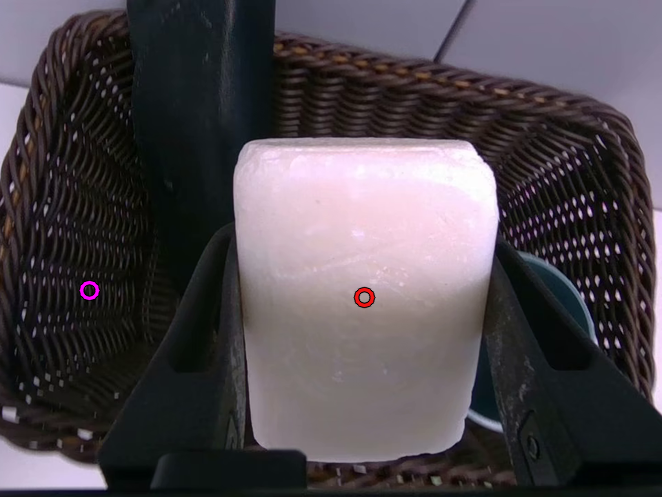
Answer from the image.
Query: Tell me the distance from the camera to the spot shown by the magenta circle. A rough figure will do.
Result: 231 millimeters
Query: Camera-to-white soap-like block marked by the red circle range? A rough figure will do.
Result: 109 millimeters
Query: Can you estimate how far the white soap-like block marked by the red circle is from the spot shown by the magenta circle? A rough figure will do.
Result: 183 millimeters
